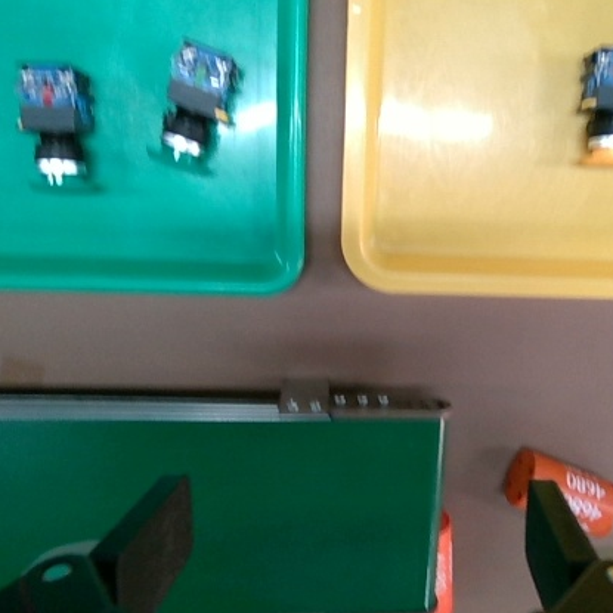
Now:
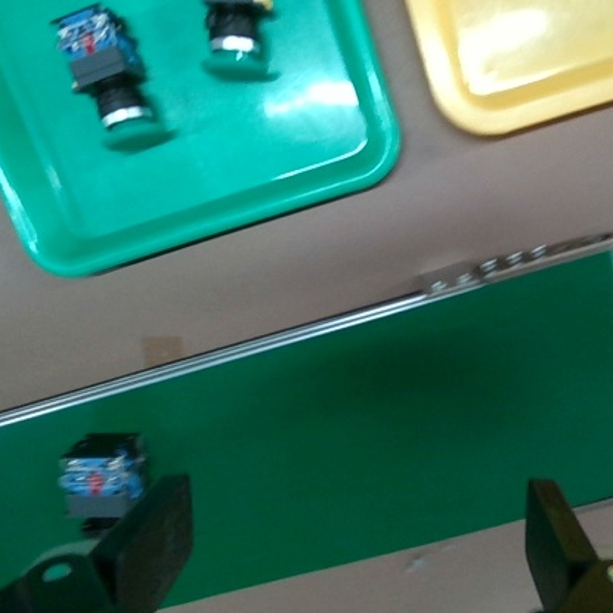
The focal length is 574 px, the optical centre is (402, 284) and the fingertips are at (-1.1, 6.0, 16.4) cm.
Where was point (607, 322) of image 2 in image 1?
[420, 476]
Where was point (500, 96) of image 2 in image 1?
[395, 259]
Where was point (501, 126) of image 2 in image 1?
[387, 288]
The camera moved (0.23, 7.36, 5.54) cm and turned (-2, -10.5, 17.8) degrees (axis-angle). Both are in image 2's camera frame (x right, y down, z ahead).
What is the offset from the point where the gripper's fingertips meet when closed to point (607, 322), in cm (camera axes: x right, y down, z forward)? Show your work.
In image 1: (420, 476)
Lens distortion: small
Without the rotation = (420, 476) rotated by (2, 10.5, -17.8) degrees = (581, 429)
Disparity in y = 429 - 322 = 107 px
Pixels from centre = 429 - 284 = 145 px
Depth = (focal length * move down - pixels from centre * move ahead) / disparity = (574 * 7.36 - 145 * 5.54) / 107 = (4224.64 - 803.3) / 107 = 3421.34 / 107 = 32.0 cm
Right of the camera = (x - centre x) * depth / focal length = (607 - 402) * 32.0 / 574 = 11.4 cm
Down from the camera = (y - centre y) * depth / focal length = (322 - 284) * 32.0 / 574 = 2.1 cm
Offset = (right, down, depth) - fingertips = (11.4, 2.1, 32.0) - (-1.1, 6.0, 16.4) = (12.5, -3.9, 15.6) cm
Would closing now pinch that exact spot? no
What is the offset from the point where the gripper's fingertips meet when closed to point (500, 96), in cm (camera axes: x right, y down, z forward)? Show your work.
In image 1: (395, 259)
Lens distortion: small
Without the rotation = (395, 259) rotated by (2, 10.5, -17.8) degrees = (489, 226)
Disparity in y = 226 - 96 = 130 px
Pixels from centre = 226 - 284 = -58 px
Depth = (focal length * move down - pixels from centre * move ahead) / disparity = (574 * 7.36 - (-58) * 5.54) / 130 = (4224.64 - (-321.32)) / 130 = 4545.96 / 130 = 35.0 cm
Right of the camera = (x - centre x) * depth / focal length = (500 - 402) * 35.0 / 574 = 6.0 cm
Down from the camera = (y - centre y) * depth / focal length = (96 - 284) * 35.0 / 574 = -11.5 cm
Offset = (right, down, depth) - fingertips = (6.0, -11.5, 35.0) - (-1.1, 6.0, 16.4) = (7.1, -17.5, 18.6) cm
Would closing now pinch that exact spot? no
